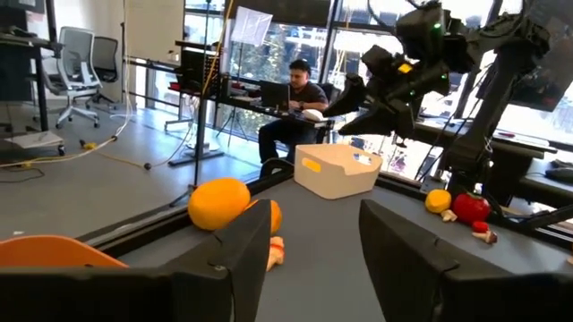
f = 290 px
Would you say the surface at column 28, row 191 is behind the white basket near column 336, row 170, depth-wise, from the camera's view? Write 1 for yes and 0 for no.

1

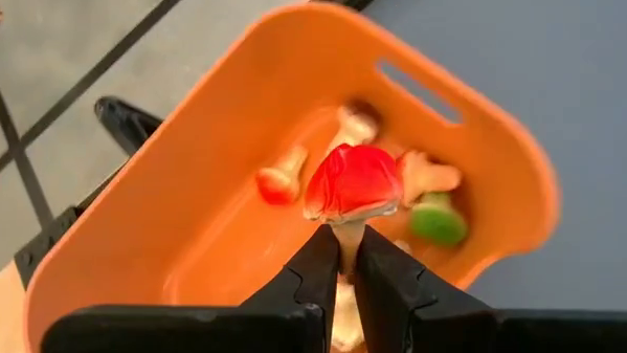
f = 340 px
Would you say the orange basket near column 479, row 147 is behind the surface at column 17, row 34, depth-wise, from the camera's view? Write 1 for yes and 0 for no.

0

